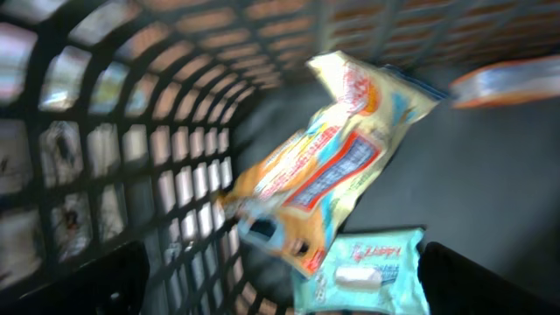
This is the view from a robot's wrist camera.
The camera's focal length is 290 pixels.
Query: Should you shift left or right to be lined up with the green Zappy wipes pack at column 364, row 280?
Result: right
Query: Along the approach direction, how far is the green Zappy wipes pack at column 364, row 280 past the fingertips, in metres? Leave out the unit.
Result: 0.111
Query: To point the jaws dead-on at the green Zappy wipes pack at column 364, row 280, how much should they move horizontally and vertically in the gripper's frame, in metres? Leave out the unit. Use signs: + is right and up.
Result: 0.075, -0.141
